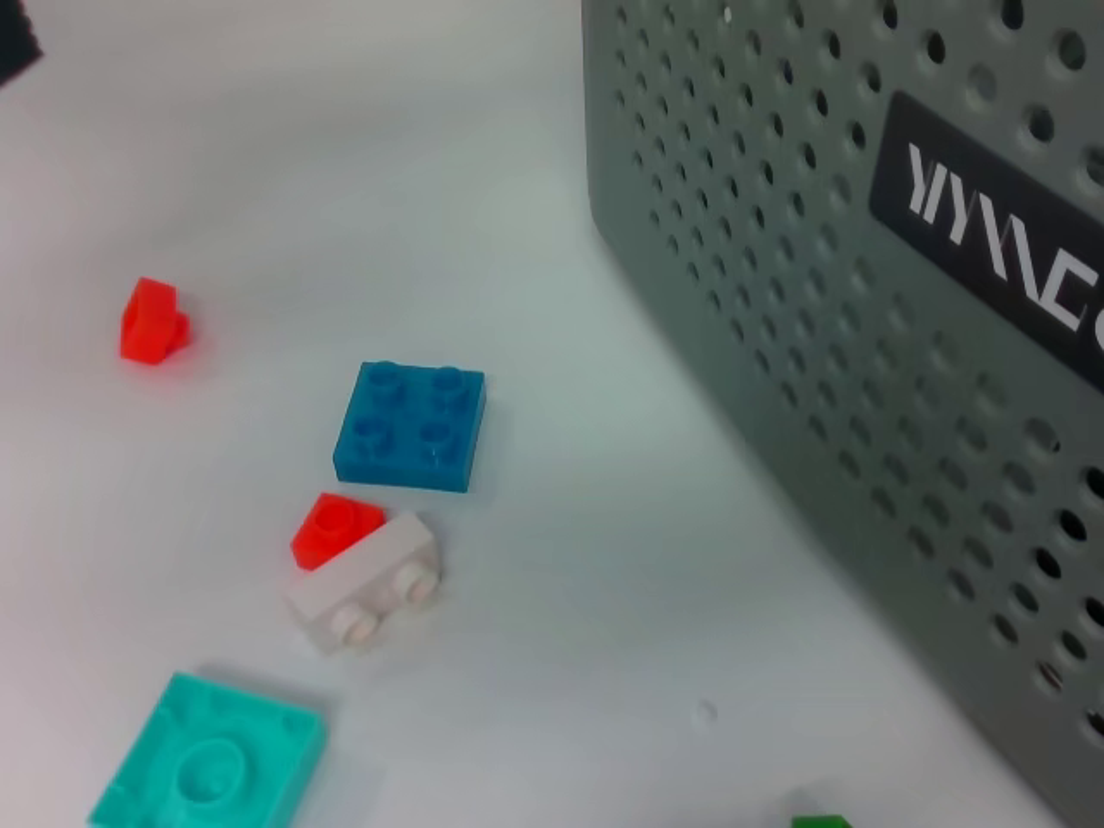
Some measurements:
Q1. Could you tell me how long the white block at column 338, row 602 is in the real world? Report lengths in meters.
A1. Approx. 0.032 m.

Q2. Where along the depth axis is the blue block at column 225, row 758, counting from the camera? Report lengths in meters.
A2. Approx. 0.195 m.

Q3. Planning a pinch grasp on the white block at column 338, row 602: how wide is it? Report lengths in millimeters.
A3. Approx. 16 mm.

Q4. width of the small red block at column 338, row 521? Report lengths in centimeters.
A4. Approx. 1.7 cm.

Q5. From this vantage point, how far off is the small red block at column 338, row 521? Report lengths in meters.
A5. Approx. 0.229 m.

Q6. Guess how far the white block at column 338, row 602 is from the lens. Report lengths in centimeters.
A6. Approx. 21.4 cm.

